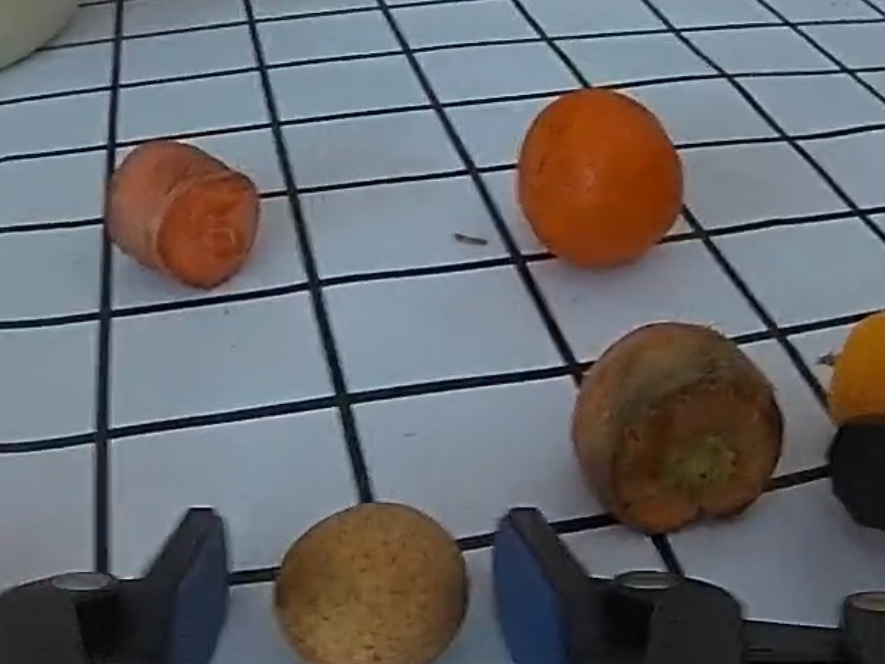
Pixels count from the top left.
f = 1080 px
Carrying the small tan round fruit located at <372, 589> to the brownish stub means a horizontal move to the right in the frame.
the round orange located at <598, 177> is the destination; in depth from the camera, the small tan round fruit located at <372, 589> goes farther
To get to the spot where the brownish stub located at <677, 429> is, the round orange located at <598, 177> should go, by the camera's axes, 0.1 cm right, 4.7 cm down and 5.8 cm back.
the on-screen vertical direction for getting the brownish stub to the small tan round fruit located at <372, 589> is down
